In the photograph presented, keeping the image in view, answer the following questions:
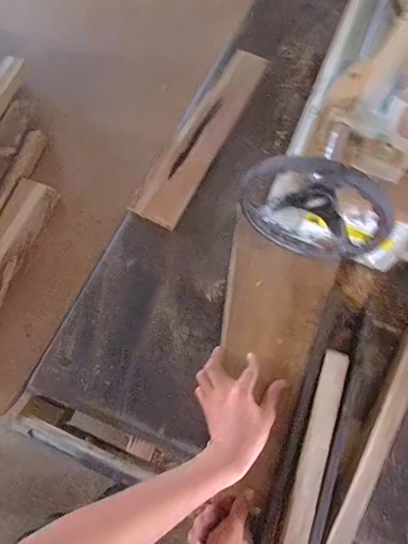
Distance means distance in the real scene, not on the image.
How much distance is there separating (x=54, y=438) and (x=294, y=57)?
94.4 centimetres

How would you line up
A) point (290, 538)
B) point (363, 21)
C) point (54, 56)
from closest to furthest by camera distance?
point (290, 538) → point (363, 21) → point (54, 56)

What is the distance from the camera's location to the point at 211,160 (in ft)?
2.442

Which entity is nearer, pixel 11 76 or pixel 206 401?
pixel 206 401

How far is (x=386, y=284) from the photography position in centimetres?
66.5

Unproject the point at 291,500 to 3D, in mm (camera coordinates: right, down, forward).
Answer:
(116, 301, 485)

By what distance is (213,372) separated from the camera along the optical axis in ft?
1.810

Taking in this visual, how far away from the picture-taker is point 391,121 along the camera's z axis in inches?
19.46

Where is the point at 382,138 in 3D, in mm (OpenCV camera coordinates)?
(251, -188, 518)

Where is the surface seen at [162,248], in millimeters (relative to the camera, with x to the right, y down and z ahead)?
(-77, -43, 681)

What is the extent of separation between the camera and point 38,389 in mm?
598

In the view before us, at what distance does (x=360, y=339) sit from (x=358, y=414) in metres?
0.127

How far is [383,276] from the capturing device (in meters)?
0.670

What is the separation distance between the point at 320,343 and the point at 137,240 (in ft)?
1.204

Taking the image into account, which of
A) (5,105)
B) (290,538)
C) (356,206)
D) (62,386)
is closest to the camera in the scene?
(290,538)

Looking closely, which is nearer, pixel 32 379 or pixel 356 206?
pixel 356 206

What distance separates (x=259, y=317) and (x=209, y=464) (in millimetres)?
235

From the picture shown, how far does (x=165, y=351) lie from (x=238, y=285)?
164 mm

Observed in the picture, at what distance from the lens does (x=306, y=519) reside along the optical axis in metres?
0.471

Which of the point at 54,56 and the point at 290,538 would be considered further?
the point at 54,56

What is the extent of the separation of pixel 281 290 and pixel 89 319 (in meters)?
0.331

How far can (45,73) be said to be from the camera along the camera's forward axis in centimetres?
122.6

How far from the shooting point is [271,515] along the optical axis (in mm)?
488
